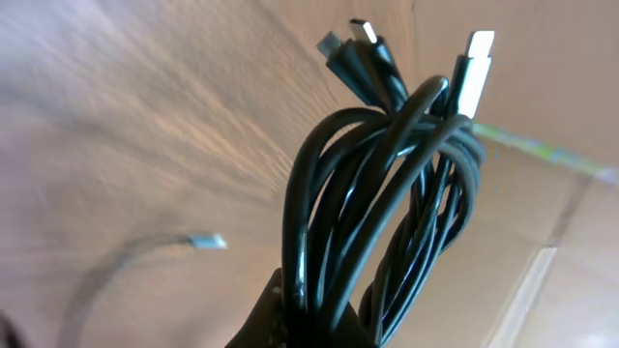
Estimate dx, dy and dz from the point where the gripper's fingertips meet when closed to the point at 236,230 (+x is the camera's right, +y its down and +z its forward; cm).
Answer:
(-9.8, 4.1, 32.3)

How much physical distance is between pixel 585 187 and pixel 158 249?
0.956 m

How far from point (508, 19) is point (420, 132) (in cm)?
56.5

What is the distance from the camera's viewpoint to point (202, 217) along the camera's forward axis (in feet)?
1.160

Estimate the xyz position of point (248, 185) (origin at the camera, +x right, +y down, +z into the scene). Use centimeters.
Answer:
(-7.9, 1.3, 39.9)

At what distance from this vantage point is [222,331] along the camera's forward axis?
1.652ft

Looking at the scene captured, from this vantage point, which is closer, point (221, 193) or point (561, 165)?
point (221, 193)

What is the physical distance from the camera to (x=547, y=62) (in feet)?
1.793

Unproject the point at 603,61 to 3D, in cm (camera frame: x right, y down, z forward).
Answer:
(46.1, -17.9, 49.2)

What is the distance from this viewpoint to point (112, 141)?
237 mm

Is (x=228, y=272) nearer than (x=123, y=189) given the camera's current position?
No

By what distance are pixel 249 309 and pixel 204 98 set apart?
400 millimetres

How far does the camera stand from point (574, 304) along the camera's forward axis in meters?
0.720

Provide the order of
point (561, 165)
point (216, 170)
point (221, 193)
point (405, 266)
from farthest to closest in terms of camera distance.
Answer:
point (561, 165), point (221, 193), point (216, 170), point (405, 266)

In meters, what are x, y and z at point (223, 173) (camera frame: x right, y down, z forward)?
(-0.097, -0.001, 0.353)

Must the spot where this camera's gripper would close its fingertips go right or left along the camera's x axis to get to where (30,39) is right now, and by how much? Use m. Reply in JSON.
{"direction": "left", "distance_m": 0.157}

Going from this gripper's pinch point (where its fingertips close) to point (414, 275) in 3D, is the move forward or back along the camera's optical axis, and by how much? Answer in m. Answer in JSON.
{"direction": "forward", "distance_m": 0.027}

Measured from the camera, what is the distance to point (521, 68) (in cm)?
59.1

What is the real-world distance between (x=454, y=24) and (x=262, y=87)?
0.436 m

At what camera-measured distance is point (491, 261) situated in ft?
2.622

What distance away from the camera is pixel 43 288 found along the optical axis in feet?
0.787

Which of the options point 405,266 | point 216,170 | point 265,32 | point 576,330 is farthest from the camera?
point 576,330

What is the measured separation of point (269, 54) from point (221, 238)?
22.9 centimetres

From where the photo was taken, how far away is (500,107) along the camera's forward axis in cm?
74.0

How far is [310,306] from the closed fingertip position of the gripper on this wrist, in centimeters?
2.0

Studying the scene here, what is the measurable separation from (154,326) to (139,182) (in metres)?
0.197

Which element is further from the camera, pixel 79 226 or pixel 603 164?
pixel 603 164
